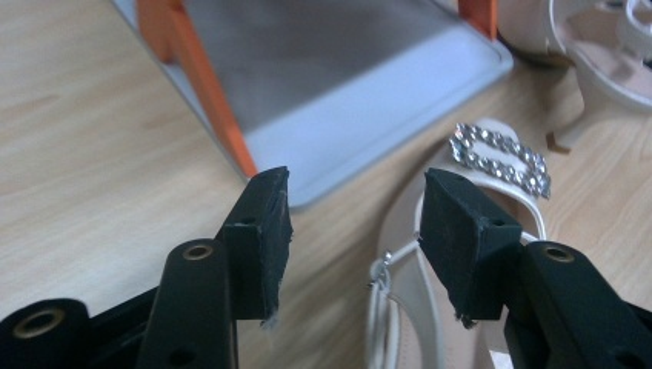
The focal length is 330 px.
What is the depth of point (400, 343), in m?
0.150
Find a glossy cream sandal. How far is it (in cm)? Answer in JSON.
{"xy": [422, 309], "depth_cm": 14.5}
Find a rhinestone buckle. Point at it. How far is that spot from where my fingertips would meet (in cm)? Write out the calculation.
Where the fingertips would meet: at (356, 203), depth ≈ 11.2 cm
Rhinestone buckle: at (531, 180), depth ≈ 18.1 cm
Forward = object depth − fingertip depth = 18.1 − 11.2 = 6.9 cm
Right of the fingertips ≈ 10.2 cm
Down from the fingertips ≈ -0.8 cm
Distance = √(forward² + right² + down²) = √(6.9² + 10.2² + (-0.8)²) = 12.3 cm
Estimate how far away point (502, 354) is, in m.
0.165
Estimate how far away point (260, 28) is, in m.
0.259
